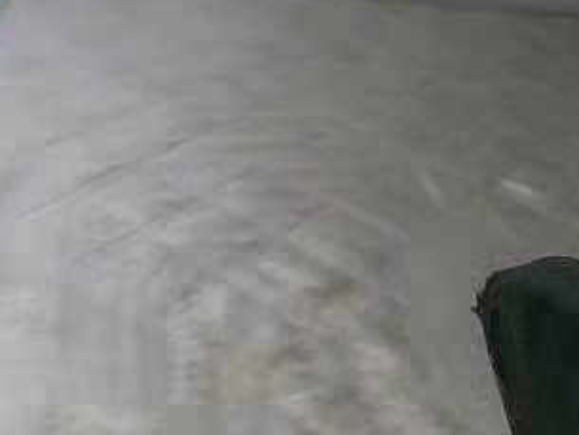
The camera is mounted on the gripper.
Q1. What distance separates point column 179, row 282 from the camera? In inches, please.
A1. ~26.5 inches

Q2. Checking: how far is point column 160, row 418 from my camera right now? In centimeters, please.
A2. ~54.3 centimeters

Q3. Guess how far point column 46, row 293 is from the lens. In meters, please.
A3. ~0.625 meters

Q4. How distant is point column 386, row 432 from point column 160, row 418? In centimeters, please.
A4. ~16.6 centimeters

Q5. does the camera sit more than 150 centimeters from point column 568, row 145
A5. nope

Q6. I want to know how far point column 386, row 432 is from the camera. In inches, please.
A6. ~22.8 inches

